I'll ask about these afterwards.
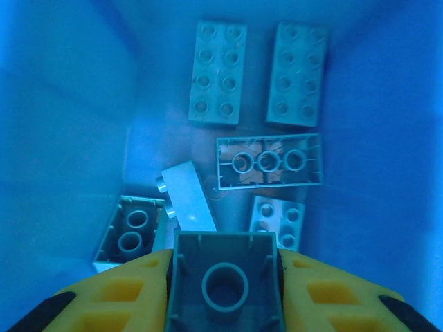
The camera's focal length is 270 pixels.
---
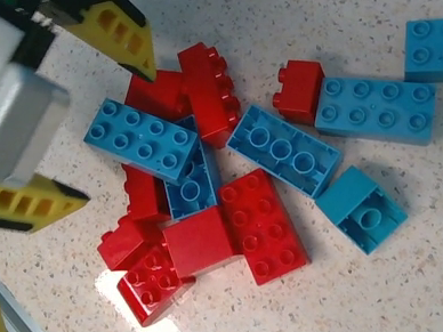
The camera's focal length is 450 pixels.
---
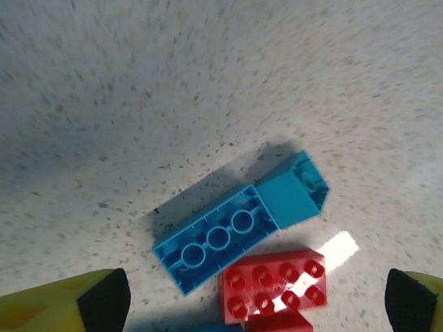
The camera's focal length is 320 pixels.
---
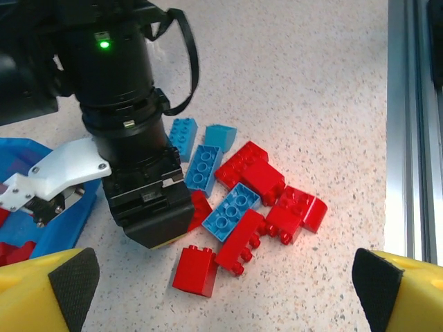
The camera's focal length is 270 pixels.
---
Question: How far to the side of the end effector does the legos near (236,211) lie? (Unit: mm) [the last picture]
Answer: Looks like 11mm right.

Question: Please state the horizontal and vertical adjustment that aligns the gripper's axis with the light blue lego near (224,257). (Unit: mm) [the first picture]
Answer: 0mm left and 10mm up, roughly.

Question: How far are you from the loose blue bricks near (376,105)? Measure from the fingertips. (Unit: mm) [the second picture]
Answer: Approximately 196mm.

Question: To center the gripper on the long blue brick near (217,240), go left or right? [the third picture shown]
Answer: Left, as far as I can tell.

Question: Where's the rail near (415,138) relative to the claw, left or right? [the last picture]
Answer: That's right.

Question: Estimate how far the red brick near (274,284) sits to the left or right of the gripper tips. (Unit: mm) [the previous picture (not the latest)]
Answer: Something like 10mm right.

